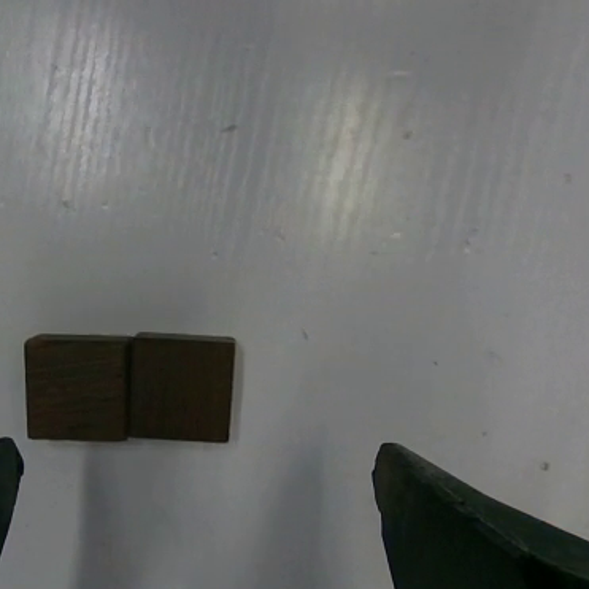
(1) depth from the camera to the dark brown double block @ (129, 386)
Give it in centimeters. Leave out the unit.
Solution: 18.1
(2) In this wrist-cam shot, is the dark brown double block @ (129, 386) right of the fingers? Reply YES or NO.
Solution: NO.
